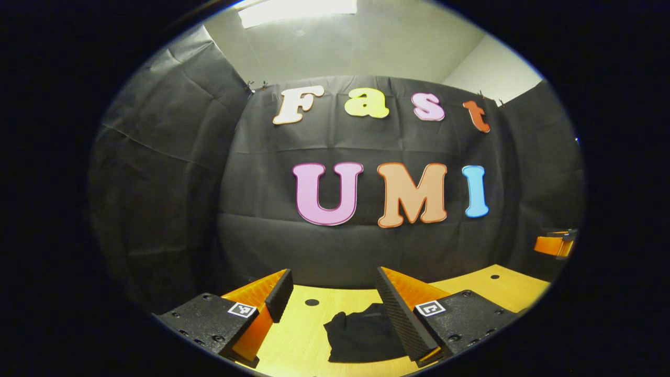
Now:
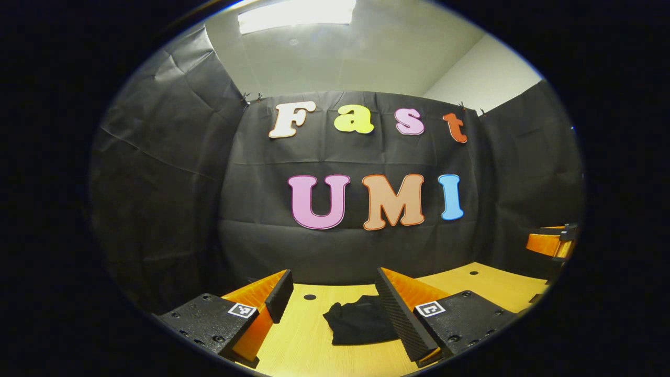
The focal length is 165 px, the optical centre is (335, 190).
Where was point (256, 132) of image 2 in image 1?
[260, 119]
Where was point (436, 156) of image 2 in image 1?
[459, 145]
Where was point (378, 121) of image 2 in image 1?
[393, 105]
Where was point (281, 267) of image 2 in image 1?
[283, 266]
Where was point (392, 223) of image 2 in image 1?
[411, 219]
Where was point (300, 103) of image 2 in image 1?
[307, 88]
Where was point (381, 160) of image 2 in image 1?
[398, 147]
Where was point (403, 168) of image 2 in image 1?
[423, 157]
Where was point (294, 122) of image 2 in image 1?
[300, 107]
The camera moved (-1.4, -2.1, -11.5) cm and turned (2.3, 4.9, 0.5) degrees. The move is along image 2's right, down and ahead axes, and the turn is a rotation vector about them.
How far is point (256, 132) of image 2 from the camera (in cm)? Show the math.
Match in image 1: (260, 119)
Lens distortion: too large to triangulate
Depth by eye ≈ 95.9 cm
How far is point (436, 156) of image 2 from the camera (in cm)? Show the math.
Match in image 1: (459, 145)
Lens distortion: too large to triangulate
Depth by eye ≈ 84.7 cm
